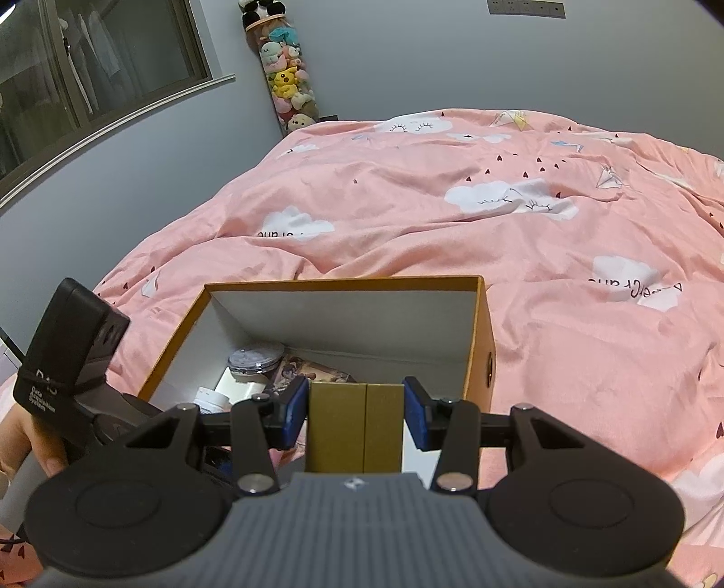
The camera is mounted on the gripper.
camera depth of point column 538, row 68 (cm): 132
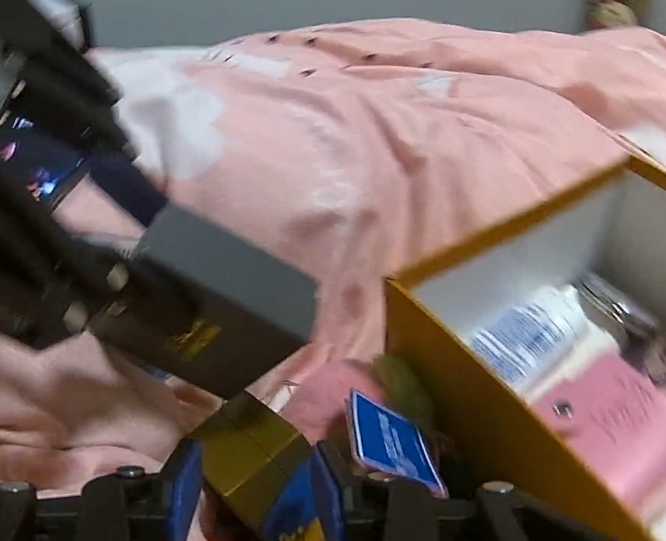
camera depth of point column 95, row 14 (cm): 115
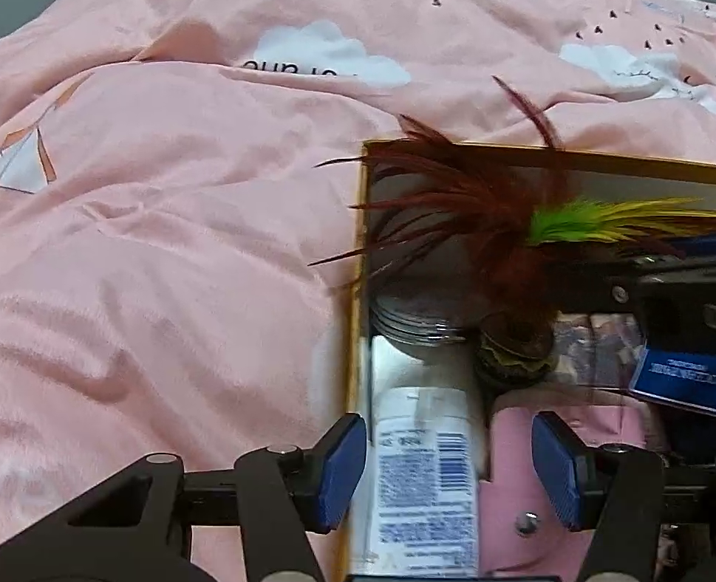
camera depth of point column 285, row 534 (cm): 8
